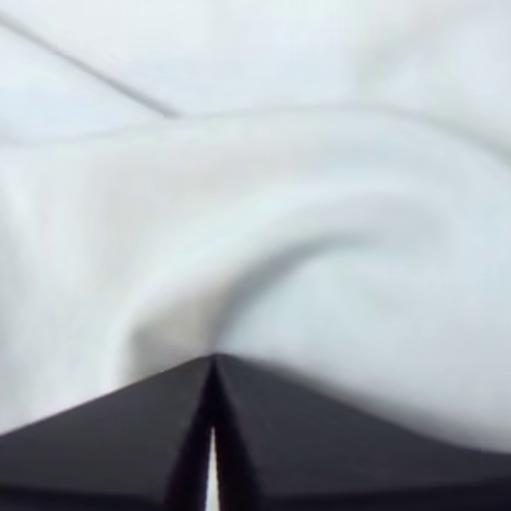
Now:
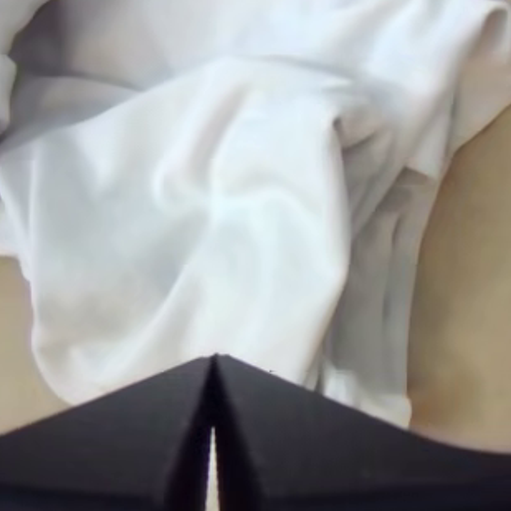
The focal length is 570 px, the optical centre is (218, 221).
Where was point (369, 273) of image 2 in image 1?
out of view
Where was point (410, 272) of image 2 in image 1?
out of view
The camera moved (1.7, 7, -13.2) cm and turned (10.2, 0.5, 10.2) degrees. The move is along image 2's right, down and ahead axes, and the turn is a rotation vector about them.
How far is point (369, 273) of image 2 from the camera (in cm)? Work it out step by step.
Match in image 1: out of view, so can't triangulate
Estimated depth ≈ 23.0 cm
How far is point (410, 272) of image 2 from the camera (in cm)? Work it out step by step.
Match in image 1: out of view, so can't triangulate
Estimated depth ≈ 22.4 cm
